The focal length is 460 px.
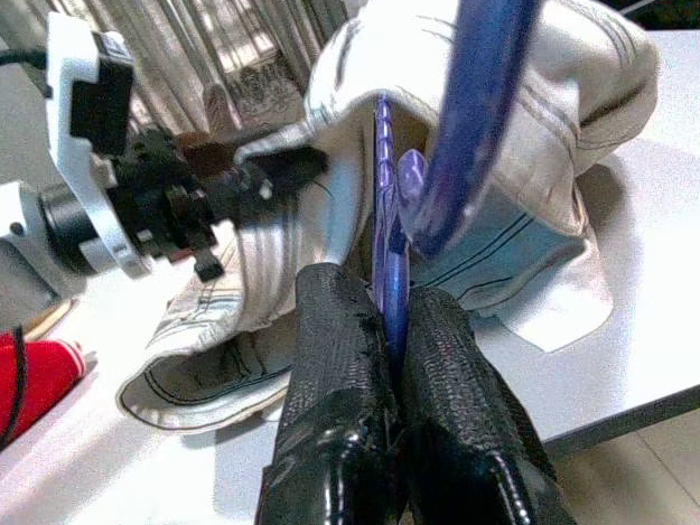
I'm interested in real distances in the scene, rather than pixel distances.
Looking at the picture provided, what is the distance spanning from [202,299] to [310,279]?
23.8 centimetres

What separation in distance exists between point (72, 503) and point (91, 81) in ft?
0.880

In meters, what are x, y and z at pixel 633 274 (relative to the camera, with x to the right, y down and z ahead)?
(0.166, 0.007, 0.266)

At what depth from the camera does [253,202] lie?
232 millimetres

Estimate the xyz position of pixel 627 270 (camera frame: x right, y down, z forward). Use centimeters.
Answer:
(16.5, 0.5, 27.0)

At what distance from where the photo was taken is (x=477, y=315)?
28.2cm

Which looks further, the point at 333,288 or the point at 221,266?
the point at 221,266

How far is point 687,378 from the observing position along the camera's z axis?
0.672 ft

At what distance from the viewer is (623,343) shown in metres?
0.232

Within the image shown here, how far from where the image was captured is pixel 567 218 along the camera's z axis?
0.225 m

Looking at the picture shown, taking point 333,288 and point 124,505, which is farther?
point 124,505

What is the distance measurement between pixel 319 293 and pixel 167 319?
24.2 cm

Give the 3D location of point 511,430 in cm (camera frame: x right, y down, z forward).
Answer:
(2.0, 2.1, 5.8)

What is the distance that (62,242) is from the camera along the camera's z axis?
0.720 ft

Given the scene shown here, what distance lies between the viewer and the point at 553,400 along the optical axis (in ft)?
0.722

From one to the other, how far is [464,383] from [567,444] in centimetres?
17.8

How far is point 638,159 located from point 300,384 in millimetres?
400

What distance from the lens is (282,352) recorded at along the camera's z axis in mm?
314

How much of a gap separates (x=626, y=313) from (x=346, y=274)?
0.220 m

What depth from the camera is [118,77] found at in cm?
18.2

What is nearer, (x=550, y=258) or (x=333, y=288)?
(x=333, y=288)
